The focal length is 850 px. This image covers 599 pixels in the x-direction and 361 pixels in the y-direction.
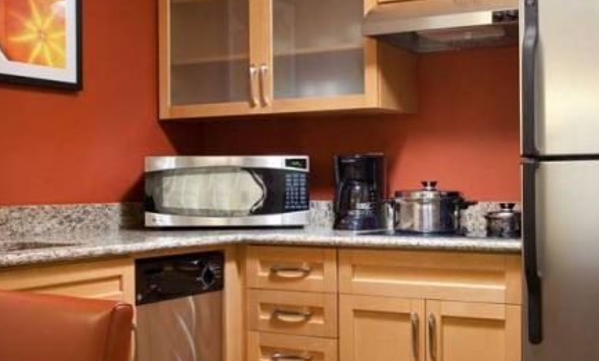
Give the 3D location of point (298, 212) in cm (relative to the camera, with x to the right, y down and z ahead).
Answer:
(0, 12, 312)

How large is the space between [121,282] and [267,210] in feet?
2.51

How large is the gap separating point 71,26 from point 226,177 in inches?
30.2

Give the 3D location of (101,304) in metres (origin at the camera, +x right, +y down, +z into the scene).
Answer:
(-0.30, 0.19, 1.30)

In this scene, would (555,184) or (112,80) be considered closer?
(555,184)

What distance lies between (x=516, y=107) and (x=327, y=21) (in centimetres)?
76

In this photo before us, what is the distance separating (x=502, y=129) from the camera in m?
3.06

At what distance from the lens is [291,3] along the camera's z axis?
3.24m

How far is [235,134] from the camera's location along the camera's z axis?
371 cm

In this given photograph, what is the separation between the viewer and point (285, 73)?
324cm

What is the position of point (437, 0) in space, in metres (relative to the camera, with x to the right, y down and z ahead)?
(0.46, -0.60, 2.84)

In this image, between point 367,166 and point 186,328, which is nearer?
point 186,328

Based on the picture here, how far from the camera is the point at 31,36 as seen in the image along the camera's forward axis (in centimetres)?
298

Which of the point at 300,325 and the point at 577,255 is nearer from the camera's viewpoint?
the point at 577,255

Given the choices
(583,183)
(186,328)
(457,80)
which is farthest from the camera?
(457,80)

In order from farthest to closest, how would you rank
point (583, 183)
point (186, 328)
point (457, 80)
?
point (457, 80) > point (186, 328) > point (583, 183)

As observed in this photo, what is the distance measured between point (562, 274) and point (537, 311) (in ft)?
0.41

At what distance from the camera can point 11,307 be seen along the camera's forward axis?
141 cm

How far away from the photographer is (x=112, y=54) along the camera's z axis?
3.35 meters

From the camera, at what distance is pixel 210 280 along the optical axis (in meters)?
2.79

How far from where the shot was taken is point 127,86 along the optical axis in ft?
11.2

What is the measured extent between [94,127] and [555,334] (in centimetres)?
187

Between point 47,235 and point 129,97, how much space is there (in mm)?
687
